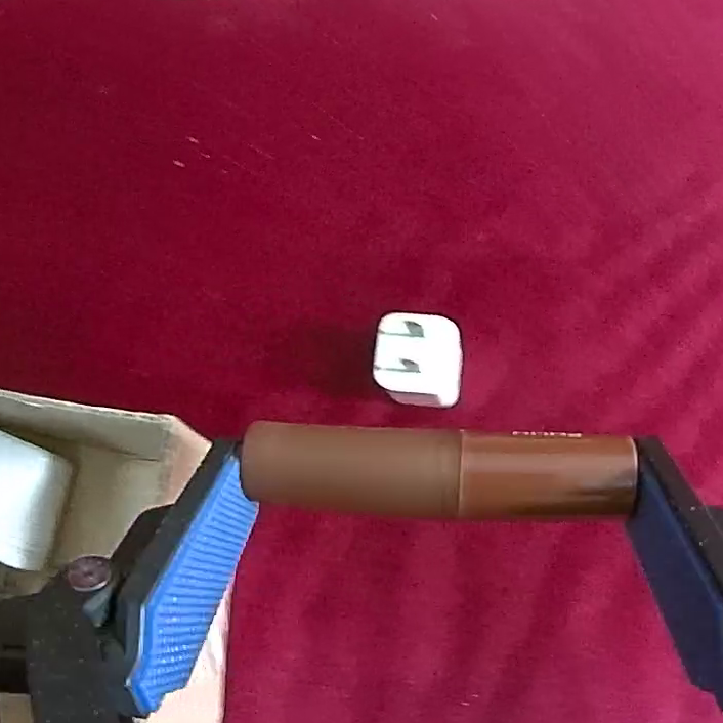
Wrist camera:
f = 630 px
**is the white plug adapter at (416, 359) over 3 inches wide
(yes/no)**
No

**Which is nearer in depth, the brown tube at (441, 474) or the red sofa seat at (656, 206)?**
brown tube

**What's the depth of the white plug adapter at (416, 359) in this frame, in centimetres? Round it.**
21

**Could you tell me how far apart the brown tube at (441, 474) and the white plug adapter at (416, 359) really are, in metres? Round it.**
0.11

